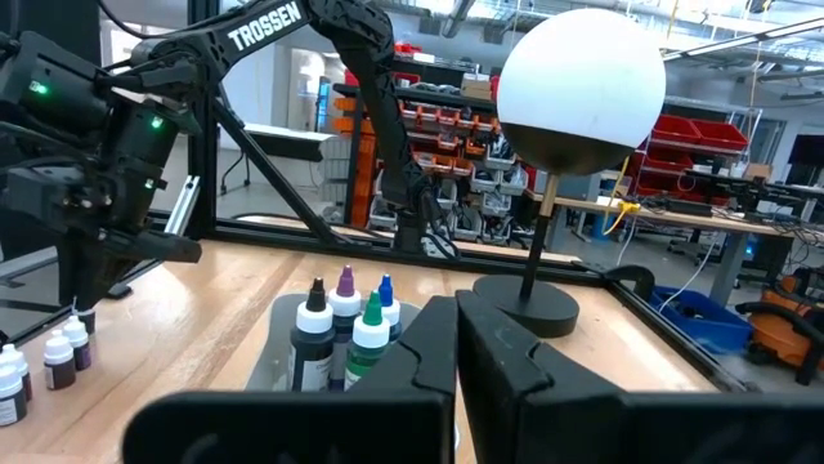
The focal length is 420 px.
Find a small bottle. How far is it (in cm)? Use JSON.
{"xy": [313, 333], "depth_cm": 31.9}
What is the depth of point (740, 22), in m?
4.16
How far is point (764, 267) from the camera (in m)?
3.28
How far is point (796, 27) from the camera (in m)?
3.98
